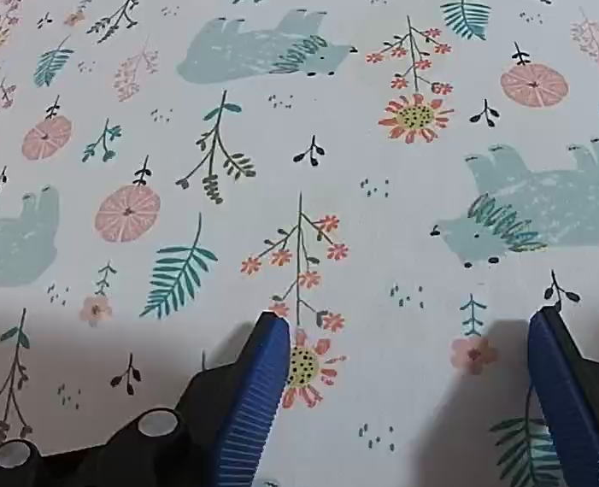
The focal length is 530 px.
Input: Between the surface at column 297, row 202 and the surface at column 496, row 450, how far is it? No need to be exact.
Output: About 9 centimeters.
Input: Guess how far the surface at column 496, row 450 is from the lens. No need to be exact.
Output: It's 11 centimeters away.
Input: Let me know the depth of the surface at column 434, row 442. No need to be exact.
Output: Somewhere near 11 centimeters.
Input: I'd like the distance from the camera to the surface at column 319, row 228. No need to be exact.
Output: Close to 15 centimeters.
